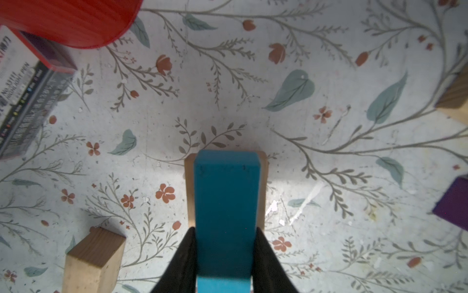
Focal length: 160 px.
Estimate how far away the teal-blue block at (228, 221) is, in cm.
7.5
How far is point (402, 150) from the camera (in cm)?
11.2
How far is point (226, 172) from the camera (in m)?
0.070
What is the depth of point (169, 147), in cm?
12.9
